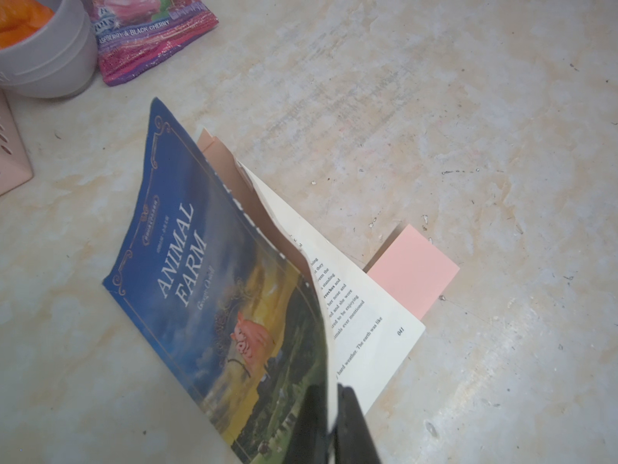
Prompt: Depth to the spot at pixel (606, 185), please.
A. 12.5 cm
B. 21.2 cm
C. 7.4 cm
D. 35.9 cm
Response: B

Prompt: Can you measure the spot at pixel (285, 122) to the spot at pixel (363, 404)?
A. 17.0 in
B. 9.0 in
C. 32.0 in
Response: B

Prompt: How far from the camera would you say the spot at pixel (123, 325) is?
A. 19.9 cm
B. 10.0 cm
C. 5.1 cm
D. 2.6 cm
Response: A

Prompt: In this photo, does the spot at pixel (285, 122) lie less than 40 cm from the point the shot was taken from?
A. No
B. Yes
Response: B

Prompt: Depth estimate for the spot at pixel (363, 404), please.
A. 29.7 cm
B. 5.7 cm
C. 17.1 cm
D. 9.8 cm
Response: C

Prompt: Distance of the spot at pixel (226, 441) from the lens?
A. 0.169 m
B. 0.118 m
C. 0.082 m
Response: A

